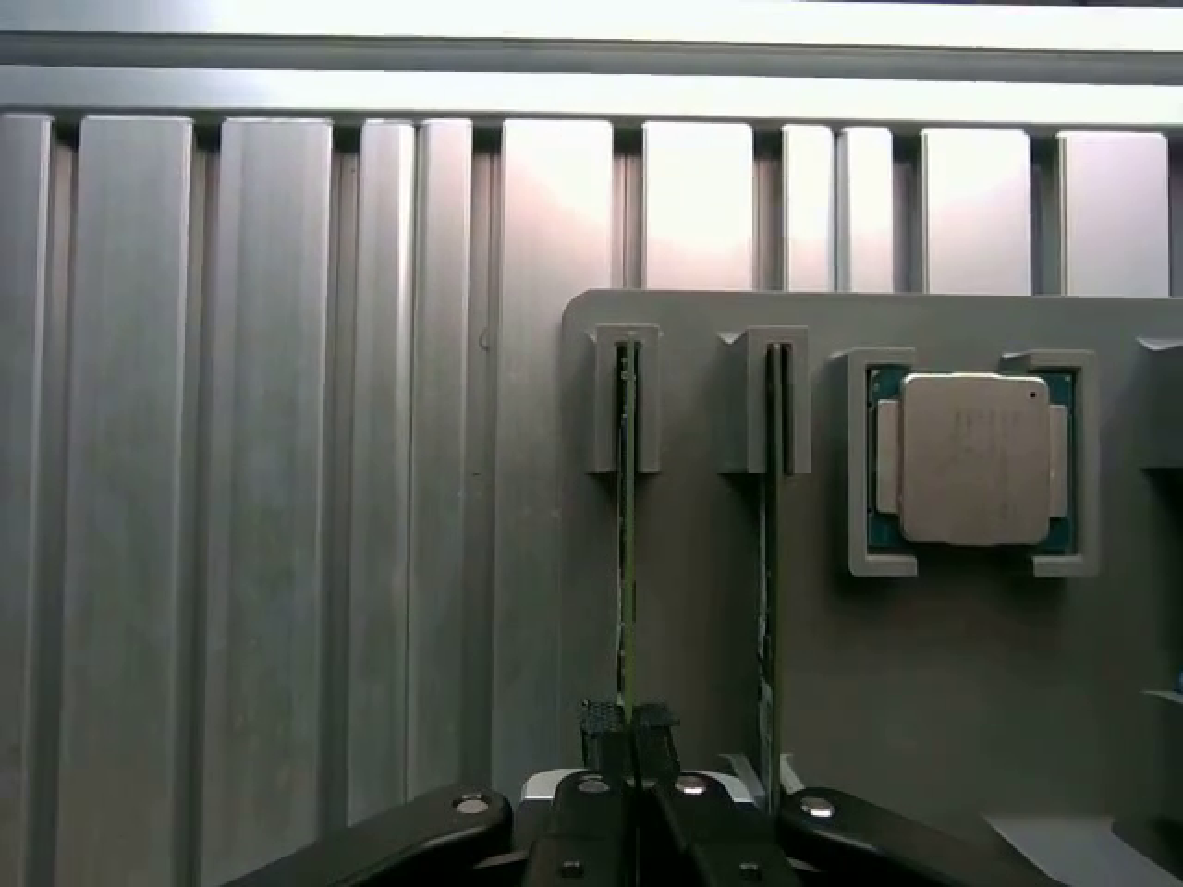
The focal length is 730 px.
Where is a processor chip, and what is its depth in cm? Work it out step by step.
Pixel: (973, 459)
Edges: (972, 546), (975, 372)
Size in the image = sqrt((975 - 972)^2 + (546 - 372)^2) = 174 px
True size: about 4.4 cm
Depth = focal length * true size / size in the image = 730 * 4.4 / 174 = 18.5 cm
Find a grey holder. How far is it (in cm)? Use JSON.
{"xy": [925, 684], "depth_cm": 19.3}
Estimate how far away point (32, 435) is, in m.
0.200
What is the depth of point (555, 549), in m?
0.199
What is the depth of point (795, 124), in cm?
20.7
